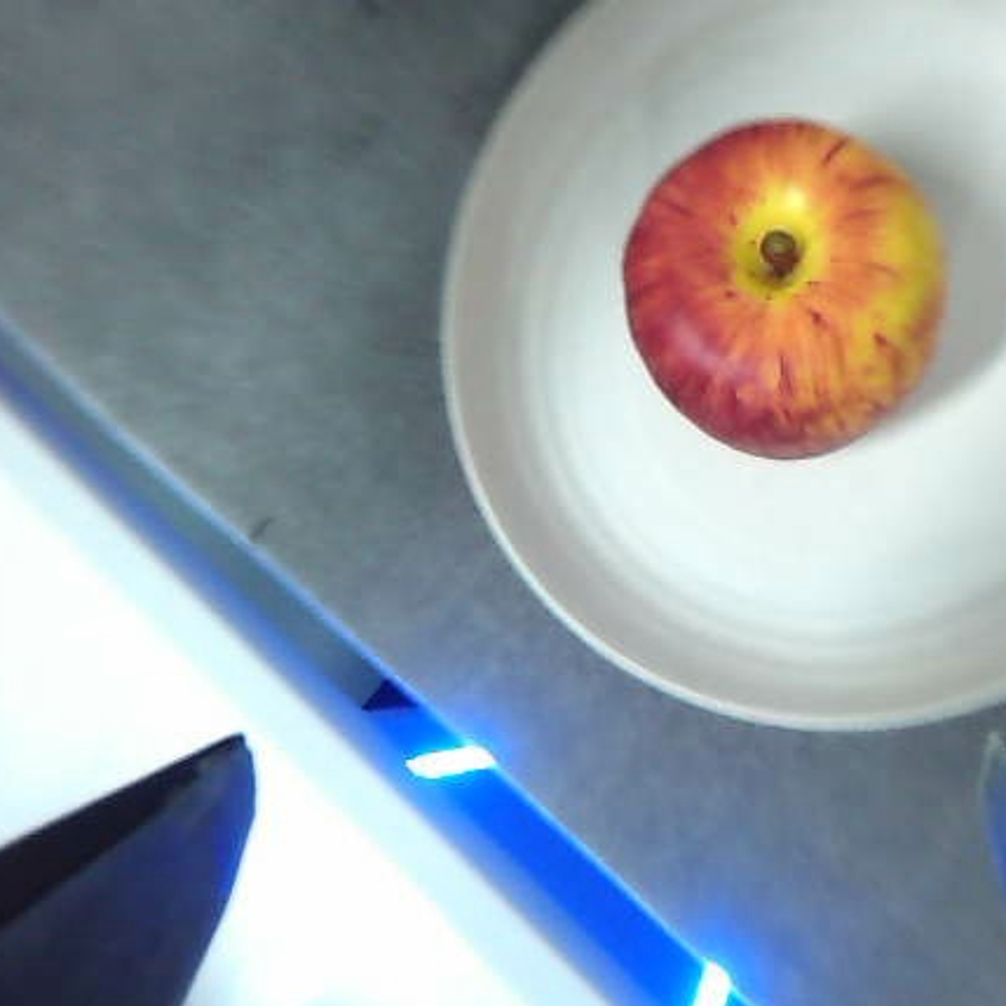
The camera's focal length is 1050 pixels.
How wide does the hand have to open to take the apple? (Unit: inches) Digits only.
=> 2.6
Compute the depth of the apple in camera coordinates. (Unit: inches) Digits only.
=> 8.5
